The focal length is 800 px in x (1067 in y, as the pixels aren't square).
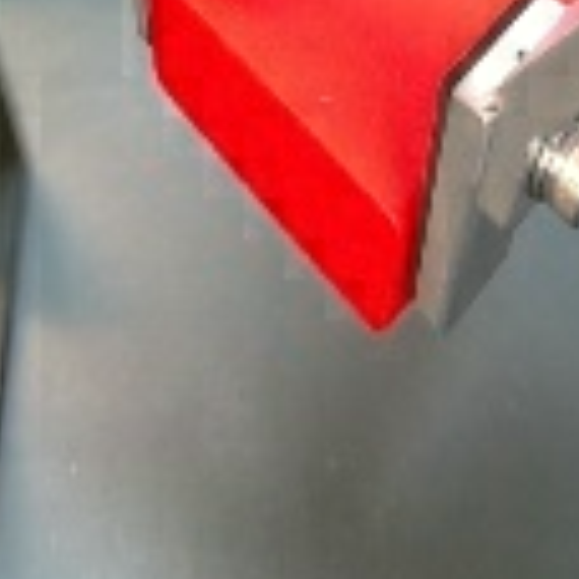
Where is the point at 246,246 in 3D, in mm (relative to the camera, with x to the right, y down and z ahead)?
(-15, -11, 275)

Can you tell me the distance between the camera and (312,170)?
13.7 cm

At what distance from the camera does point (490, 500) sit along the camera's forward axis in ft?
0.786

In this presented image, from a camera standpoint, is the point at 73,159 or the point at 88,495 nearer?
the point at 88,495

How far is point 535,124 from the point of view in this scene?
0.357 ft

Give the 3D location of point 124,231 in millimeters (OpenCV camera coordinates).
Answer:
(-58, -15, 276)

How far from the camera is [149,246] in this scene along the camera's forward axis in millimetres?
274

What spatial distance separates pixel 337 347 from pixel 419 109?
12.9cm

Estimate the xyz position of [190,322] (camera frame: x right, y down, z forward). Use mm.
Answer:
(-33, 8, 262)

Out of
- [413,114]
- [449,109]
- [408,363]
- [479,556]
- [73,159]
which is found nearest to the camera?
[449,109]

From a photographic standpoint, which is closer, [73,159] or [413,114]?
[413,114]

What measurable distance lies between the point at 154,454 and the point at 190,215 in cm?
6.8

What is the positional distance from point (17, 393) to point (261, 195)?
0.434ft

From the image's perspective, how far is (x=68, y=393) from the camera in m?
0.251

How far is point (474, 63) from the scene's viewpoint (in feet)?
0.362

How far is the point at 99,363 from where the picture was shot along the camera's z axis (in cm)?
25.6

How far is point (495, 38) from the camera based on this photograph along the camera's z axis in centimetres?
11.2

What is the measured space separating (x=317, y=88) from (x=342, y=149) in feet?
0.037

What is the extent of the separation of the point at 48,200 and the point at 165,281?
0.166ft

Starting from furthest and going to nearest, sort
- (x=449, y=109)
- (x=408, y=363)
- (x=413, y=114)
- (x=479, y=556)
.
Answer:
(x=408, y=363) → (x=479, y=556) → (x=413, y=114) → (x=449, y=109)

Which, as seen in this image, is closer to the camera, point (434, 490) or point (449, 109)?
point (449, 109)

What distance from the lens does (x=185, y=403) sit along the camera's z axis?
0.821ft

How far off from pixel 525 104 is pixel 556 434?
159mm
